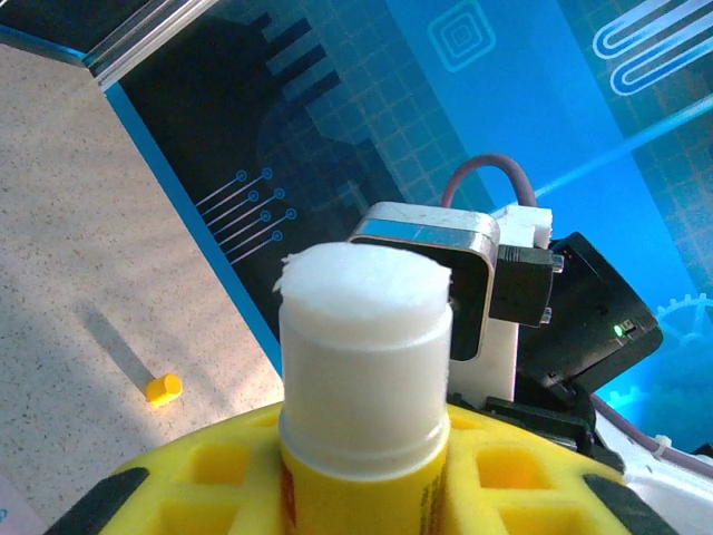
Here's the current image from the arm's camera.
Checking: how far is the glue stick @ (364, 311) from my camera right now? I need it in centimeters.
~5.3 centimeters
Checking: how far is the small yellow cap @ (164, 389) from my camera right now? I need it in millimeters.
~430 millimeters
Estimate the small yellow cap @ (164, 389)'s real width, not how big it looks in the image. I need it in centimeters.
~3.5 centimeters
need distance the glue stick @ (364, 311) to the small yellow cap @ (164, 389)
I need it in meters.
~0.439 meters
